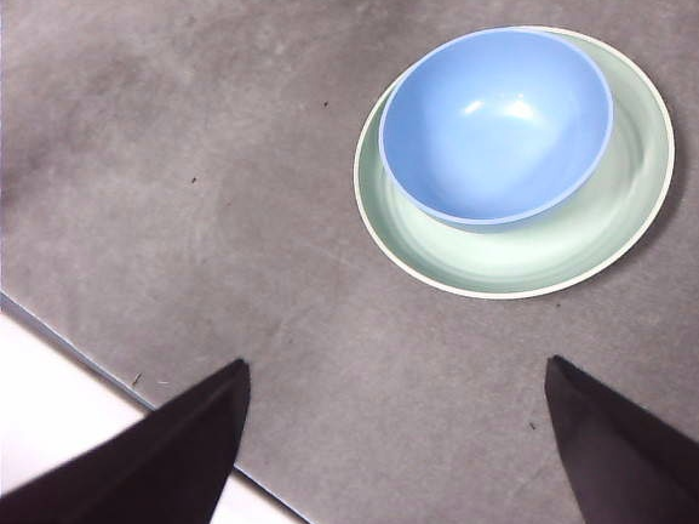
As seen by the hand camera, should the hand move up or down to line up on the blue bowl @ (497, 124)?
Up
What distance along the pointing axis separates the jaws from the green plate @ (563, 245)? No need to be exact.
0.21 m
How deep is the blue bowl relative to the fingertips, in the gripper's pointing direction? No need to be exact.
0.29 m
gripper has to go right for the green plate? Return a boolean.
True
